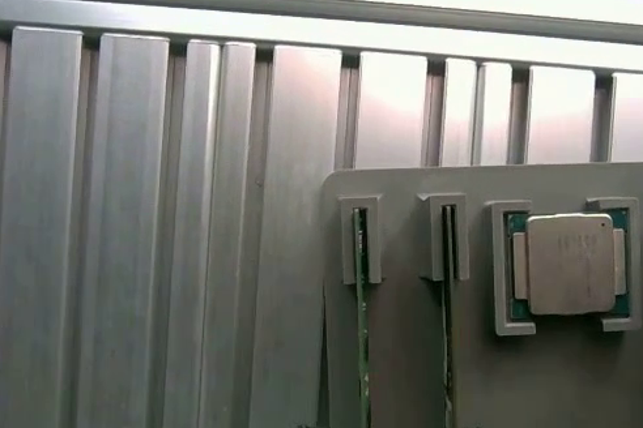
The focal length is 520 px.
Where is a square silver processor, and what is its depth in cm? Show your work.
Location: (570, 247)
Opposite edges: (571, 214), (571, 313)
Apparent size = 313 - 214 = 99 px
True size ≈ 4.3 cm
Depth = focal length × true size / apparent size = 520 × 4.3 / 99 = 22.6 cm
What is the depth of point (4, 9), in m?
0.230
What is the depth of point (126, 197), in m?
0.230
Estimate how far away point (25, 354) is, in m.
0.228
